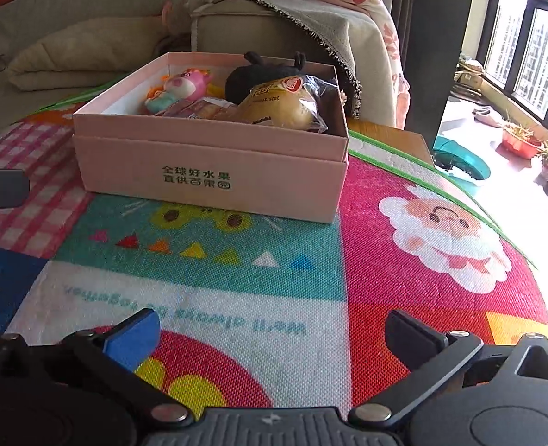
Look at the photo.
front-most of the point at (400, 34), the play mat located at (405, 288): play mat located at (405, 288)
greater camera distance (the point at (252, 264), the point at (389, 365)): point at (252, 264)
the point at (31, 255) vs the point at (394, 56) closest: point at (31, 255)
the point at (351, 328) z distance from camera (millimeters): 181
